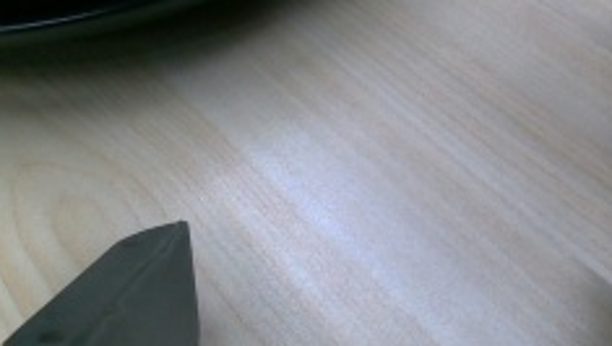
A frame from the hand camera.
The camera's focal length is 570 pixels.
Check: point (550, 19) nearer than 92 mm to camera? Format: JSON
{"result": false}
What depth does the camera see point (527, 110) at (mm)? Format: JSON
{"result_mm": 125}
Can you tell how far point (381, 167) is from the camera (mm)? Format: JSON
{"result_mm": 121}
Say which is more distant from the camera: point (55, 94) or point (589, 219). Format: JSON
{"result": "point (55, 94)"}
Let me know the depth of point (167, 128). Answer in mm. Format: JSON
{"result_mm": 132}
What's the distance from my viewpoint to point (324, 165) (mm)? Format: JSON
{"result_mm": 122}
